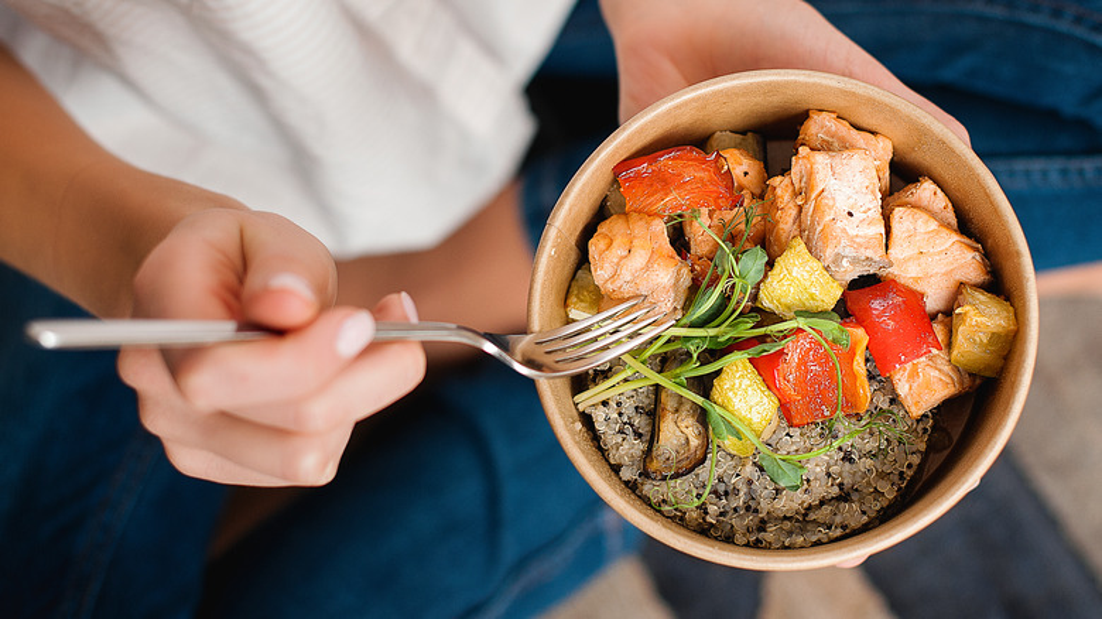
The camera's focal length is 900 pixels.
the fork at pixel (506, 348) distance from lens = 26.7 centimetres
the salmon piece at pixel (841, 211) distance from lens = 27.6 centimetres
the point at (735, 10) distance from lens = 32.8 centimetres
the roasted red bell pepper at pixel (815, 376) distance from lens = 27.2 centimetres
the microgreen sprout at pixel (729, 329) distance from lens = 27.1 centimetres
